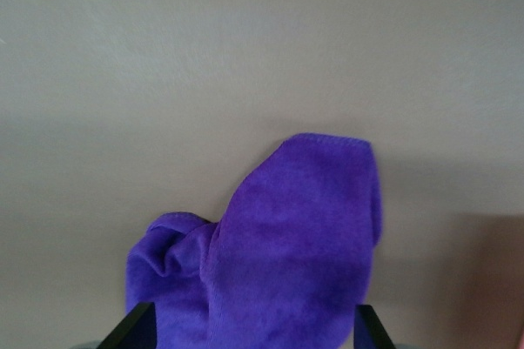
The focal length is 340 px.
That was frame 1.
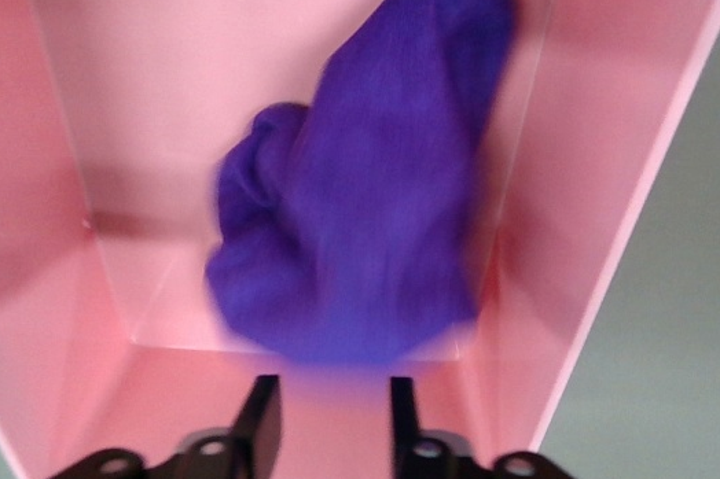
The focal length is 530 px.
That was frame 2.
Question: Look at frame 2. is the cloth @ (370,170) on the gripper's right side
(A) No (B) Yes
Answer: (B) Yes

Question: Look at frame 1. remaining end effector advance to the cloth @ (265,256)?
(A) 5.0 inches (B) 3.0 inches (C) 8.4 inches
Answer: (B) 3.0 inches

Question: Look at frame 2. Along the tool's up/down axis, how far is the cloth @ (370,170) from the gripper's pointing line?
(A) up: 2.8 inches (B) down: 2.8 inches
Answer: (A) up: 2.8 inches

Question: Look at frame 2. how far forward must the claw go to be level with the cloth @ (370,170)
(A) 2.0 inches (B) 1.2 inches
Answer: (A) 2.0 inches

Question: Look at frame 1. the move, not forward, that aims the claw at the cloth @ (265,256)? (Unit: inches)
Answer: Right: 0.0 inches, then up: 0.1 inches.

